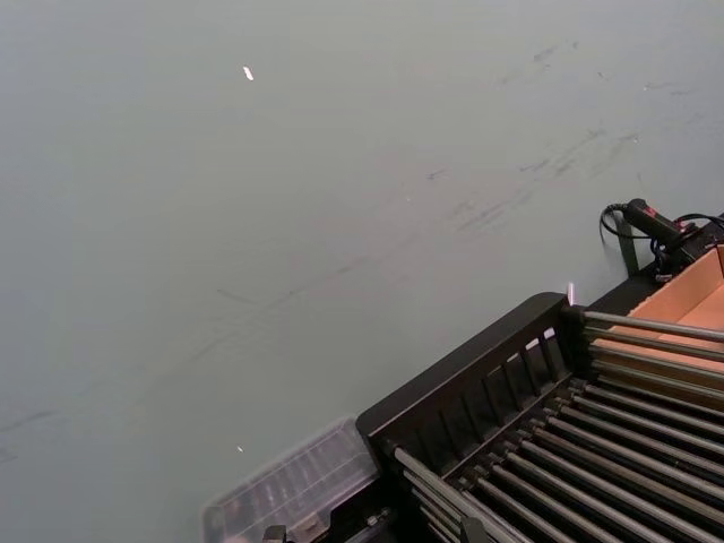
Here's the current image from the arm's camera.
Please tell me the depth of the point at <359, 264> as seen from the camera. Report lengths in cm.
approx. 42.7 centimeters
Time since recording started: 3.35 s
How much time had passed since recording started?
3.35 s had passed since recording started.
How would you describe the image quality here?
Slightly soft, with muted colours
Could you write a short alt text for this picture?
A black rack of metal rods, a clear compartment case and an orange-brown box rest on a scuffed grey surface.
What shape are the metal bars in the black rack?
Long, thin and round
